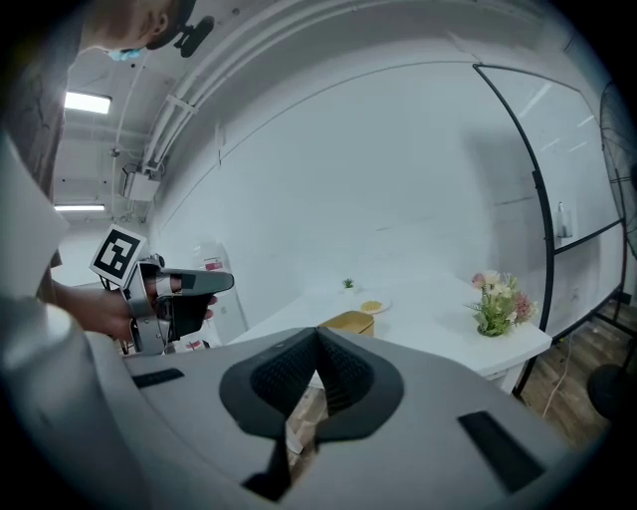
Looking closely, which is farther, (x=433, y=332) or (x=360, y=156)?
(x=360, y=156)

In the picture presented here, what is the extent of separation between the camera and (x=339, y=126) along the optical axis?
79.3 cm

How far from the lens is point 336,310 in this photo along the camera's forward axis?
0.63 metres

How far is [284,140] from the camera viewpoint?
97.4 cm

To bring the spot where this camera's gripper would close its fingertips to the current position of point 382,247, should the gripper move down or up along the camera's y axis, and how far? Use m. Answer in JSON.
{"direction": "up", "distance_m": 0.067}

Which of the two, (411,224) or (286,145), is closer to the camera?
(411,224)

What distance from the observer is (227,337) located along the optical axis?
1112mm

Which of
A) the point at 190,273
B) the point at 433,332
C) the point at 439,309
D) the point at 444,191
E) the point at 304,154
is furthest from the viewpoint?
the point at 304,154

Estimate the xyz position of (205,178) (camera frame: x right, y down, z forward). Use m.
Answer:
(-1.317, -0.857, 1.478)

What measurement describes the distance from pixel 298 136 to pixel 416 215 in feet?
3.05

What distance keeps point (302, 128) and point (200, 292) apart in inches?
46.48

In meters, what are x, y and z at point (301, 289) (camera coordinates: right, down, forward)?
(-0.096, 0.267, 1.002)

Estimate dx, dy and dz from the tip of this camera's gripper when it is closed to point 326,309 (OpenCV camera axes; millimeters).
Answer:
(61, 220, 559)

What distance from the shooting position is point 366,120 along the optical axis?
72.1 cm

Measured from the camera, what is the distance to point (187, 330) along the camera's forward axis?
0.541 ft

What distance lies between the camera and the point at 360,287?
2.724 feet

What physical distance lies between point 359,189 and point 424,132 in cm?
51.3

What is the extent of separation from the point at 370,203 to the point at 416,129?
0.52 metres

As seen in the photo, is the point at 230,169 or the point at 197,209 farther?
the point at 197,209

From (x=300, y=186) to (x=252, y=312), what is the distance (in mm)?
1122

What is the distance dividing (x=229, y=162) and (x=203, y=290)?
159.8cm

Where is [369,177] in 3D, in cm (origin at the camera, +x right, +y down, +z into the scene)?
(30.0, -39.8, 75.8)

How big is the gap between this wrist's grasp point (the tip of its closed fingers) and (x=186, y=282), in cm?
18.0

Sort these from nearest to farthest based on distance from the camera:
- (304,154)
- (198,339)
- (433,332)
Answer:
1. (433,332)
2. (304,154)
3. (198,339)

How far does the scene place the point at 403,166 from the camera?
67.6cm

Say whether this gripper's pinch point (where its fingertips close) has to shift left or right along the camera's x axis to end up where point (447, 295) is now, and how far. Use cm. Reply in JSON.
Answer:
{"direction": "right", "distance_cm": 51.2}

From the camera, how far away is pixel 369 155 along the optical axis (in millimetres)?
743
